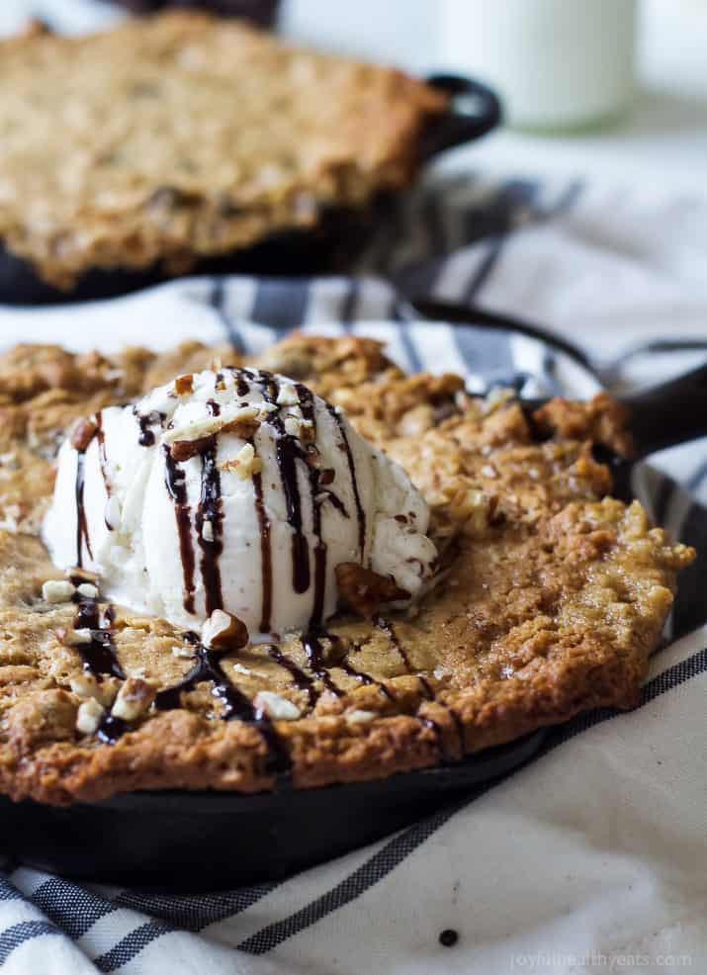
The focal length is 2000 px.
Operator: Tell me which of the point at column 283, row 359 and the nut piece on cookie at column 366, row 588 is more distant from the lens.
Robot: The point at column 283, row 359
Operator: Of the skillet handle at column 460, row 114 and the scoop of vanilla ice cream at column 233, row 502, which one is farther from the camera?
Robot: The skillet handle
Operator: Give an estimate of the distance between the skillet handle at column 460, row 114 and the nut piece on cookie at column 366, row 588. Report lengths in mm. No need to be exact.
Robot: 239 millimetres
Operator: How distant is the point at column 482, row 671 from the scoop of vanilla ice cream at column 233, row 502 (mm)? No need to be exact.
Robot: 50 millimetres
